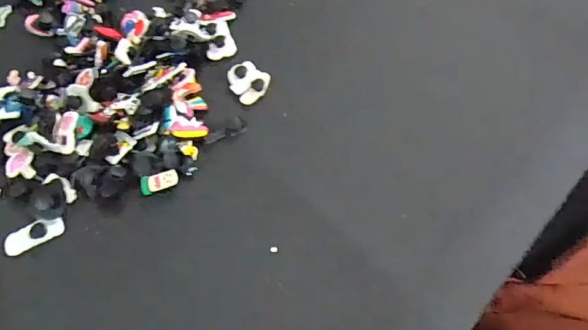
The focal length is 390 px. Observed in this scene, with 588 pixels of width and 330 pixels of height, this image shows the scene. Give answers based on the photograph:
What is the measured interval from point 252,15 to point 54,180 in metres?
0.216

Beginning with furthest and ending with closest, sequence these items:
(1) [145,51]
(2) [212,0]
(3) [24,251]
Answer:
(2) [212,0] > (1) [145,51] > (3) [24,251]

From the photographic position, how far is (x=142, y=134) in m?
0.302

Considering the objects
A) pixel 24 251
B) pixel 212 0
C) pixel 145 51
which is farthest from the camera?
pixel 212 0

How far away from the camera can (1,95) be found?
1.078ft

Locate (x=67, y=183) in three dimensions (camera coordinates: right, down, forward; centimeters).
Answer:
(-17.5, 1.4, 30.1)

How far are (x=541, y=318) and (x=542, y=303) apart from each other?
1.8 cm

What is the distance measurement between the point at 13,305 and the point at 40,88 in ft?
0.573

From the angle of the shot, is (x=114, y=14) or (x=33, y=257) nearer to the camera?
(x=33, y=257)

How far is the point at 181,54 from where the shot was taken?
0.329 metres

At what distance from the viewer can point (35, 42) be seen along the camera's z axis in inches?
14.60

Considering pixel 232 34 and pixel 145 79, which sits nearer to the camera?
pixel 145 79

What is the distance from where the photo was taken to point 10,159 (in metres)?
0.309

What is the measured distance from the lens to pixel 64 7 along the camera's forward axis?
14.19 inches

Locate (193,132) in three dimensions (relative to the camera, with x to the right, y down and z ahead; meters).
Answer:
(-0.079, -0.025, 0.304)

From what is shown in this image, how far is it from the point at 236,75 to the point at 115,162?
0.118 m

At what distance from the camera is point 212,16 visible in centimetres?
35.2

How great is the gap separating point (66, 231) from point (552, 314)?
54.9 centimetres

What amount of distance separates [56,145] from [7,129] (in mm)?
57

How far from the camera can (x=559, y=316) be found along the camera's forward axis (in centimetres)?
48.6

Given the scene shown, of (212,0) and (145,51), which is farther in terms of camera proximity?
(212,0)

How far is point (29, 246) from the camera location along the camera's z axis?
0.279 metres

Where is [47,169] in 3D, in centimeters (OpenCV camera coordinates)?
(-19.3, 0.4, 30.7)
